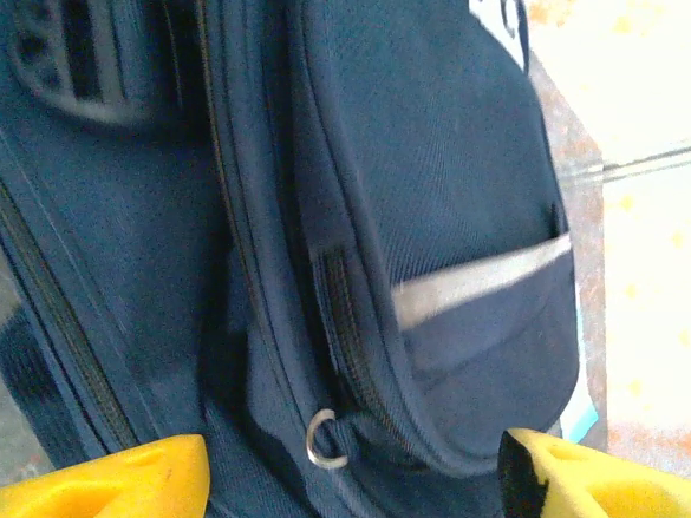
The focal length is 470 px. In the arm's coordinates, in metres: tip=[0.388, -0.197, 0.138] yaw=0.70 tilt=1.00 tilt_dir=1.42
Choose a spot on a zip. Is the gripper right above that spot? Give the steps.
Zip: at (106, 410)
Where the gripper would land: (226, 431)
Gap right in the image ≈ -0.027 m
Gap up in the image ≈ 0.007 m
Image right, in the arm's axes = (cos(yaw), sin(yaw)) = (cos(0.70), sin(0.70)) = (0.765, 0.644)
Image up, in the arm's axes = (-sin(yaw), cos(yaw)) = (-0.644, 0.765)
Move = gap right * image right + gap up * image up = -0.027 * (0.765, 0.644) + 0.007 * (-0.644, 0.765) = (-0.025, -0.012) m
Goal = tip + move = (0.388, -0.197) + (-0.025, -0.012) = (0.363, -0.209) m
Length of the move = sqrt((-0.025)^2 + (-0.012)^2) = 0.028 m
Lined up (within 0.02 m)? 0.028 >= 0.02, so no
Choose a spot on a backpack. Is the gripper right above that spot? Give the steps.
Backpack: at (279, 223)
Where the gripper would land: (226, 431)
Gap right in the image ≈ -0.008 m, after correcting for the viewing angle (in raw pixels, the point is right of the landing spot)
Gap up in the image ≈ 0.050 m
Image right, in the arm's axes = (cos(yaw), sin(yaw)) = (cos(0.70), sin(0.70)) = (0.765, 0.644)
Image up, in the arm's axes = (-sin(yaw), cos(yaw)) = (-0.644, 0.765)
Move = gap right * image right + gap up * image up = -0.008 * (0.765, 0.644) + 0.050 * (-0.644, 0.765) = (-0.038, 0.033) m
Goal = tip + move = (0.388, -0.197) + (-0.038, 0.033) = (0.350, -0.164) m
Length of the move = sqrt((-0.038)^2 + 0.033^2) = 0.050 m
Lined up (within 0.02 m)? 0.050 >= 0.02, so no
